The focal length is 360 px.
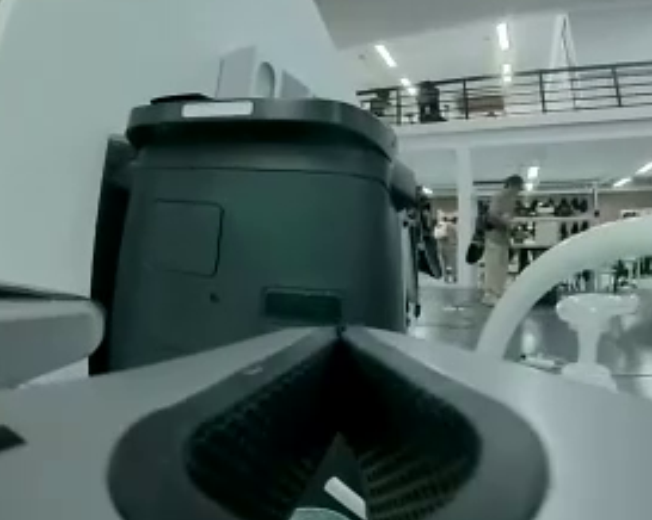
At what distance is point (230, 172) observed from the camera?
0.579 meters

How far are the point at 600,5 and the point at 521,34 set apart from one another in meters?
1.424

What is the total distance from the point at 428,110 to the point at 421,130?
1.605 feet

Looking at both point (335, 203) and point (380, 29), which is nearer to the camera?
point (335, 203)

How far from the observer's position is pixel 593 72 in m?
4.044

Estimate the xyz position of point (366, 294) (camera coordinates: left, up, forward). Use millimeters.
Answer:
(-62, -55, 574)

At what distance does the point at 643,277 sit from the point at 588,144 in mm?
2062

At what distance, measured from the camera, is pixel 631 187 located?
4.248m

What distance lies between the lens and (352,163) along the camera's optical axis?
559mm

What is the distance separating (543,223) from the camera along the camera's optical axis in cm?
431.7

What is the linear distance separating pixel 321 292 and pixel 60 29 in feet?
2.075

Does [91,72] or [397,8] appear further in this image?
[397,8]

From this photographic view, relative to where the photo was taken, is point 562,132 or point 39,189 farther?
point 562,132

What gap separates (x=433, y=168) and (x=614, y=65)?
130.16 inches

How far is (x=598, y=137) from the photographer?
4114 mm

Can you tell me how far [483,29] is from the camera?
15.419 ft

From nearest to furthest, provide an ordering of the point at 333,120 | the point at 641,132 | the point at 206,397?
1. the point at 206,397
2. the point at 333,120
3. the point at 641,132

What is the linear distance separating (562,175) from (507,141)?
1171 mm

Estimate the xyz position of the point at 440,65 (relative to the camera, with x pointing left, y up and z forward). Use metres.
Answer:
(-1.939, 3.175, 5.210)

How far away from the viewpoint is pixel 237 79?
1864 mm

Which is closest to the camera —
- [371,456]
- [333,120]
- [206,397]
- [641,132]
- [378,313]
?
[206,397]

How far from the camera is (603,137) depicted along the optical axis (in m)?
4.071

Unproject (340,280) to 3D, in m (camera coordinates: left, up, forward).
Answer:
(-0.022, -0.031, 0.564)
